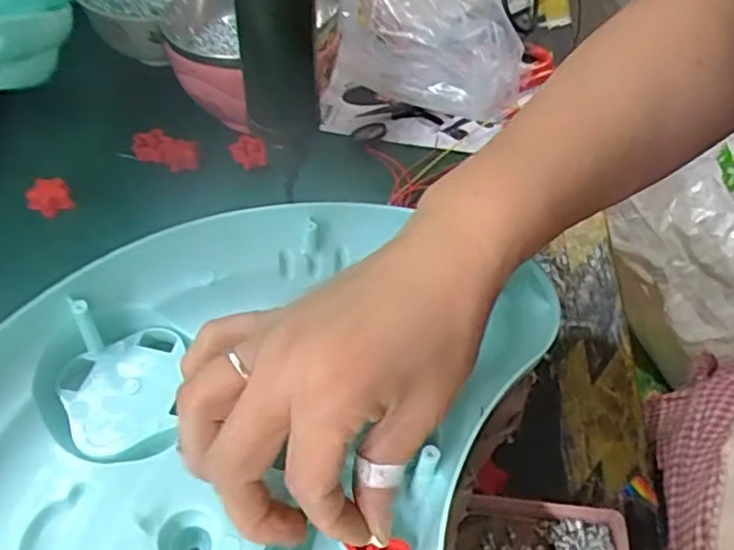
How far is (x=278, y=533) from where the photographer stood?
0.778 feet

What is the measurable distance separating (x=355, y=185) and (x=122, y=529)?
10.96 inches

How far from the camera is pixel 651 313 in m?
0.966

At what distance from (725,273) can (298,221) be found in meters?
0.820

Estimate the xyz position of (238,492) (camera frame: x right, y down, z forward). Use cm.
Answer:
(-4.3, 7.3, 22.5)

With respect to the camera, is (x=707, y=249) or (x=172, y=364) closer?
(x=172, y=364)

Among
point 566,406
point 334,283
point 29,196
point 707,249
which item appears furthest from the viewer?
point 707,249

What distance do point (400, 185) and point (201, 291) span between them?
0.185 meters

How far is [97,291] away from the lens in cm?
30.0

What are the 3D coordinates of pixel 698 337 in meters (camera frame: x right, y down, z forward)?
(0.492, 0.093, 0.989)

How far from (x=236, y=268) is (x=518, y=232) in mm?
144

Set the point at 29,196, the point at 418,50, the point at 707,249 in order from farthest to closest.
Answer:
1. the point at 707,249
2. the point at 418,50
3. the point at 29,196

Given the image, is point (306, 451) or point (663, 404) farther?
point (663, 404)

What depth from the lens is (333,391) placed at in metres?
0.211

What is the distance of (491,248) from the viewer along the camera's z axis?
24.1cm

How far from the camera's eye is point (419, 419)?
23.7 centimetres

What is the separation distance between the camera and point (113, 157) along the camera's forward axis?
0.459 meters

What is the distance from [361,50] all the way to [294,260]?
0.244m

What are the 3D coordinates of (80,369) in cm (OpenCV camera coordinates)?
(-12.9, 4.2, 29.9)

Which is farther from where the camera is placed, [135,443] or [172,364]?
[172,364]

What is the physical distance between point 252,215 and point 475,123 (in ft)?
0.776

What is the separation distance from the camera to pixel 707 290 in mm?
952

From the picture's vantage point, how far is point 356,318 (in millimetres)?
222
